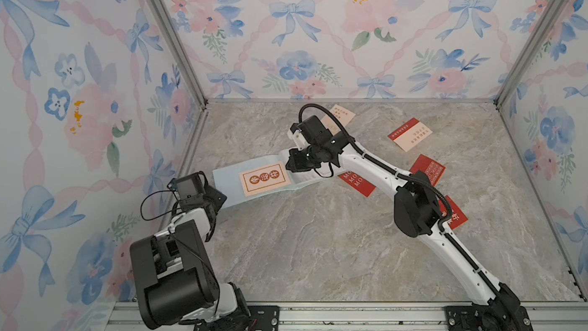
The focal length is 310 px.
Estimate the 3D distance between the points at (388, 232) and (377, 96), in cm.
56.1
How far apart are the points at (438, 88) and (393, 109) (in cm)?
19.4
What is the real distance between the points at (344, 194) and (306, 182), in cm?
12.6
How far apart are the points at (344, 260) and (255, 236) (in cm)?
26.2
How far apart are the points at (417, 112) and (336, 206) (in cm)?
50.4
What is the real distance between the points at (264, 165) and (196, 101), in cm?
44.8
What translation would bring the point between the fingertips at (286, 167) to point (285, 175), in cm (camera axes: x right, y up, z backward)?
-0.3, -2.6, -0.3
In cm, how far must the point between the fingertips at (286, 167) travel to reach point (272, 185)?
6.9
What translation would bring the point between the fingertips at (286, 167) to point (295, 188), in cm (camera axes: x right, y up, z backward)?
3.0, -6.7, 0.3
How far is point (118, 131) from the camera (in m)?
0.78
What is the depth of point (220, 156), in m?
1.07
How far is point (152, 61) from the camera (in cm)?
92.5
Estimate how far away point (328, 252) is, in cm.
86.8
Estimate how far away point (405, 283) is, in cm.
81.8
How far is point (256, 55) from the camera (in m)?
1.10
